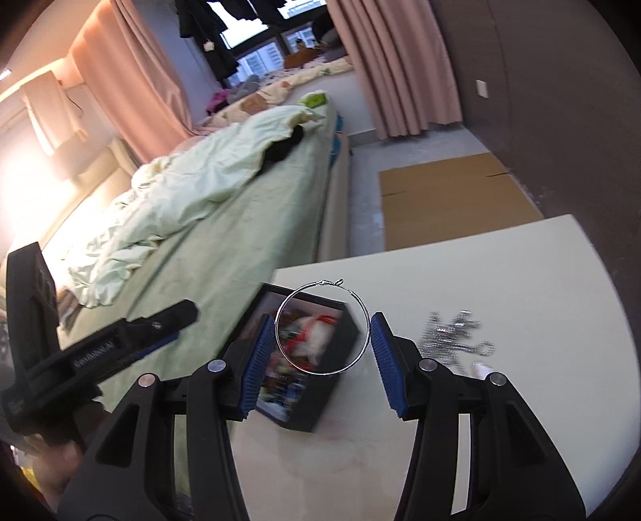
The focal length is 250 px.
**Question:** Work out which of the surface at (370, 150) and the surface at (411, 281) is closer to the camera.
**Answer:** surface at (411, 281)

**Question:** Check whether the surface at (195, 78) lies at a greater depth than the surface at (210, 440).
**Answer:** yes

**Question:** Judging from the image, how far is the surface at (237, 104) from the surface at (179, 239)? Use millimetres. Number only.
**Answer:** 1425

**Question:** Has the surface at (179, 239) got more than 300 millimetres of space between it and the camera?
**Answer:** yes

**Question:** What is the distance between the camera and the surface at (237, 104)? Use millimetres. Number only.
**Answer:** 1510

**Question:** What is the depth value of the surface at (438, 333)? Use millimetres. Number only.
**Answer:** 211

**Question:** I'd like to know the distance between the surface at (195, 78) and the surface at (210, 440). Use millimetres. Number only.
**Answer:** 2815

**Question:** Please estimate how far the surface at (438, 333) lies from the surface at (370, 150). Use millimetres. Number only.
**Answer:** 1569

